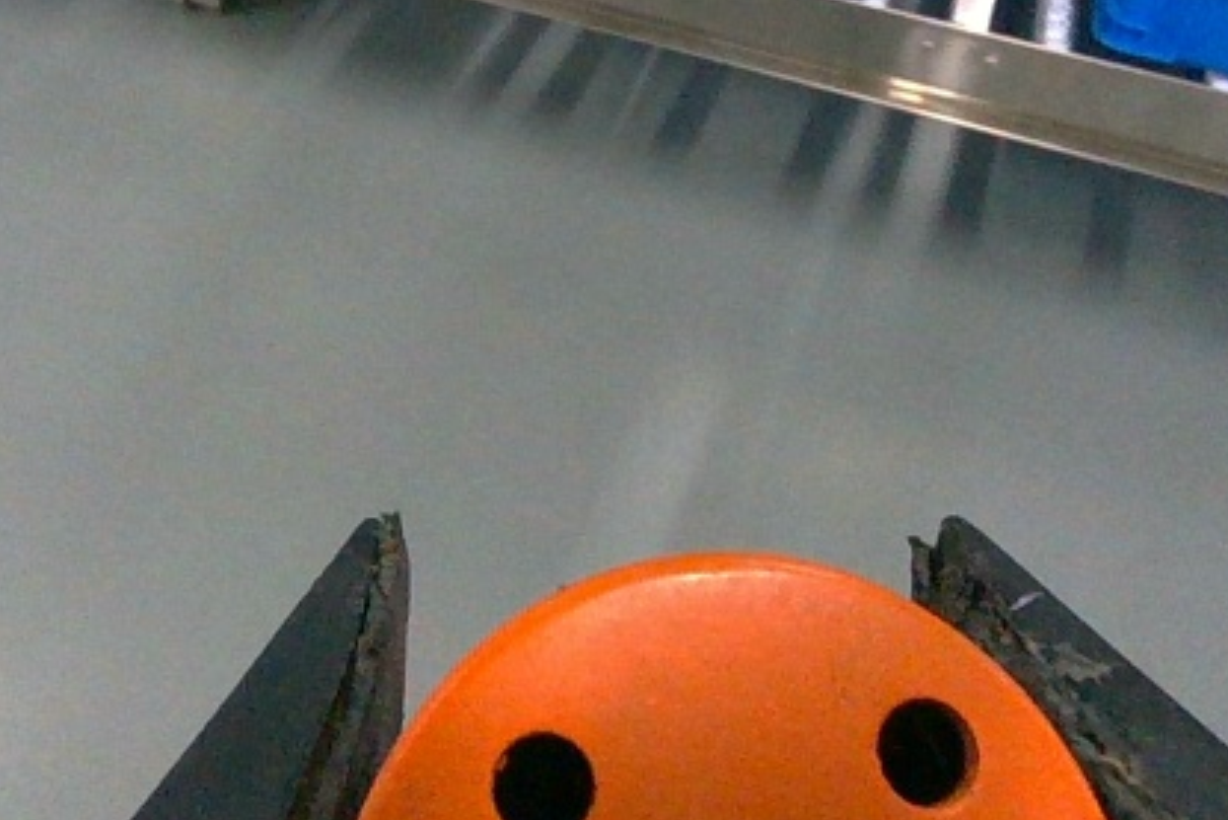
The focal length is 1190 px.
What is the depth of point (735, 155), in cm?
149.6
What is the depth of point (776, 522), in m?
1.15
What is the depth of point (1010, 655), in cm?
8.1
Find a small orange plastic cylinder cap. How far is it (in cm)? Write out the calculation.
Location: (702, 735)
Opposite edges: (403, 738), (1057, 738)
Size in the image = 1057 - 403 = 654 px
True size: about 3.9 cm
Depth = focal length * true size / size in the image = 1190 * 3.9 / 654 = 7.1 cm
